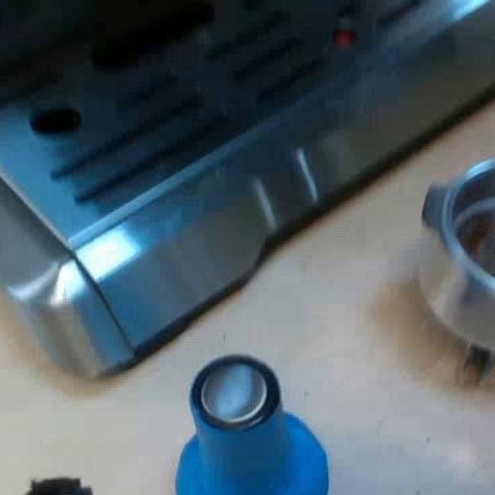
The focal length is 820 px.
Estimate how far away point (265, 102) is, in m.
0.30
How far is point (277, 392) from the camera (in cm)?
22.2
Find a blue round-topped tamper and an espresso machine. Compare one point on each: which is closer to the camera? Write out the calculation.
Blue round-topped tamper: at (251, 482), depth ~ 24.2 cm
Espresso machine: at (120, 152), depth ~ 29.1 cm
Comparison: 24.2 < 29.1
Closer to the camera: blue round-topped tamper
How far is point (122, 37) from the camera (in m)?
0.33
